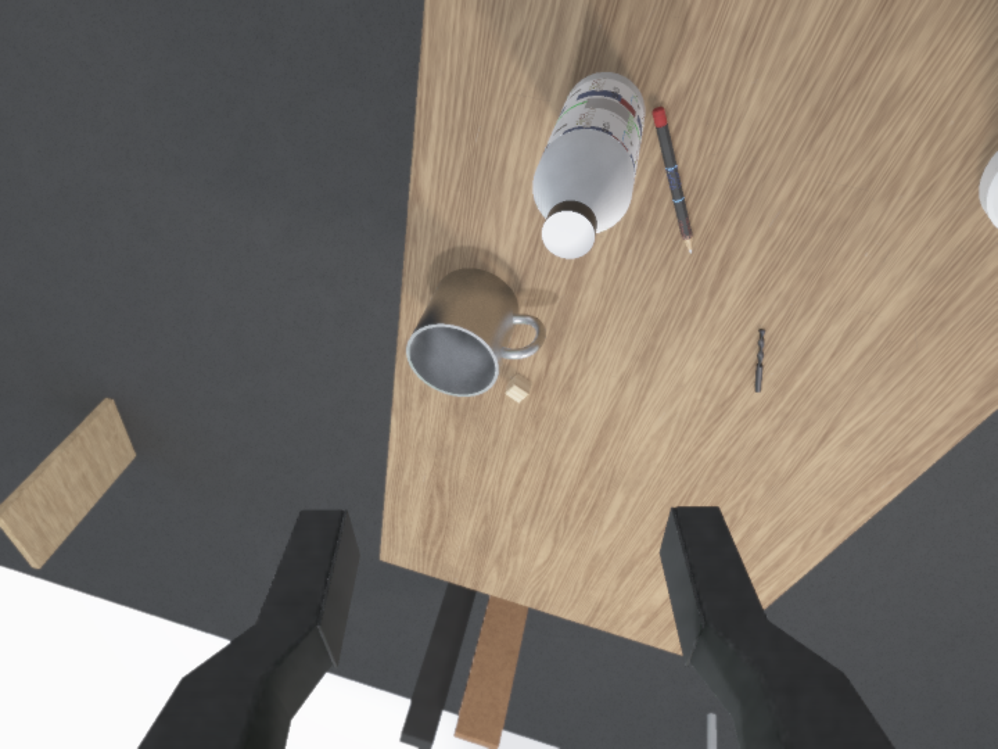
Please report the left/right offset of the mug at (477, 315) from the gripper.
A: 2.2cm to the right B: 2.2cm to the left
B
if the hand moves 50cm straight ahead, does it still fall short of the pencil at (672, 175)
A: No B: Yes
A
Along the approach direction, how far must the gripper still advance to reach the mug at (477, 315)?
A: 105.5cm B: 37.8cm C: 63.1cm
B
